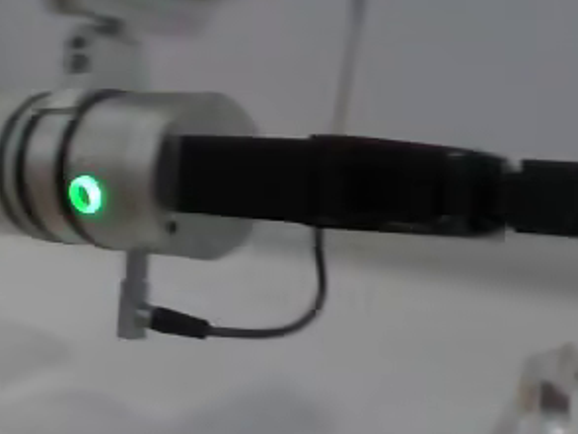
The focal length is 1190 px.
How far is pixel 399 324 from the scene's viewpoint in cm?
70.3

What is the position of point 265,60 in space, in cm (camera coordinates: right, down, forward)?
(-1.5, -9.9, 75.0)

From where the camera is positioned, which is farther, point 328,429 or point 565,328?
point 565,328

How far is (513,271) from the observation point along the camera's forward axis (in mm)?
813

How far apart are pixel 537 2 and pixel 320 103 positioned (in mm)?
149

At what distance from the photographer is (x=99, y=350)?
0.609 meters

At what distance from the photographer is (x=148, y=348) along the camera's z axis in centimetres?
62.1

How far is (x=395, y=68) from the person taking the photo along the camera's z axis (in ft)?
2.481

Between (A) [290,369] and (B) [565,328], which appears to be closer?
(A) [290,369]

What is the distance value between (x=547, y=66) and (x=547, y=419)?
0.243m

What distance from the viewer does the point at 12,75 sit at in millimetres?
747

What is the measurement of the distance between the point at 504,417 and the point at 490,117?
0.740ft

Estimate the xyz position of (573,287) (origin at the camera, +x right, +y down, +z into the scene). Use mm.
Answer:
(191, 47, 812)

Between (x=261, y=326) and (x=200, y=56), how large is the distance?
0.185 metres

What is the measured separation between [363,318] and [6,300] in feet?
0.673

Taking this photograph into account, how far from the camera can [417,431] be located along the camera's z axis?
59.4cm

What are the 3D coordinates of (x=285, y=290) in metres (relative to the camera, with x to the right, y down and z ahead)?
(-0.002, 0.044, 0.719)

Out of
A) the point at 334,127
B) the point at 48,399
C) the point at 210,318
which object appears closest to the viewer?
the point at 48,399

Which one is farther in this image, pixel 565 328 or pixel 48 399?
pixel 565 328

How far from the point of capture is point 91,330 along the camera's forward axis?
628 mm

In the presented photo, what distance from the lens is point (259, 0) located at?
2.410 feet

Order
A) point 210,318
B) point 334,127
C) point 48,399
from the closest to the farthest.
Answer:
point 48,399 → point 210,318 → point 334,127

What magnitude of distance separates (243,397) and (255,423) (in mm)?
23
